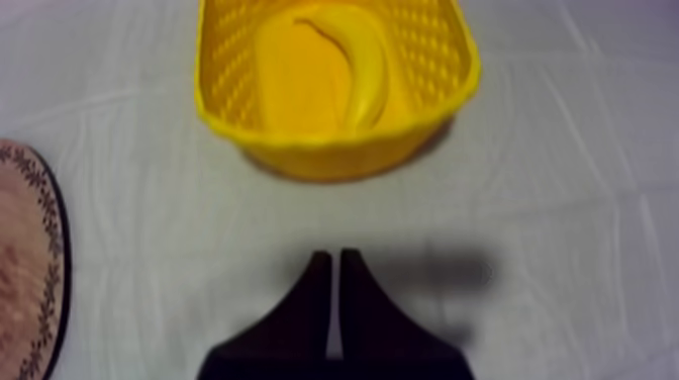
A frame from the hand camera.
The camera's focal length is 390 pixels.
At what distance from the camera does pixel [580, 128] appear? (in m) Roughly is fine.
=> About 0.33 m.
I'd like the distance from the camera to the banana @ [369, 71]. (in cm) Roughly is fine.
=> 33 cm, roughly.
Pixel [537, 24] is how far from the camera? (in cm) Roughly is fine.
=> Pixel [537, 24] sits about 37 cm away.
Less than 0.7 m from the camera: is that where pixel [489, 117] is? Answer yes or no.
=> Yes
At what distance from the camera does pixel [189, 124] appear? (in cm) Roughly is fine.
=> I'd say 32 cm.
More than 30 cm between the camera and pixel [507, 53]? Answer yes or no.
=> Yes
